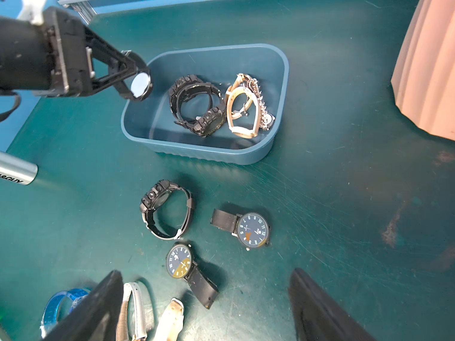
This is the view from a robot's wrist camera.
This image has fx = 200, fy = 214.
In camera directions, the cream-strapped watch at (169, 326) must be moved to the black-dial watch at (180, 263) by 7 millimetres right, 48 millimetres up and 44 millimetres forward.
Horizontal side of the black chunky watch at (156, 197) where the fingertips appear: right
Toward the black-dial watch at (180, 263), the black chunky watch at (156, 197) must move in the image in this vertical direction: down.
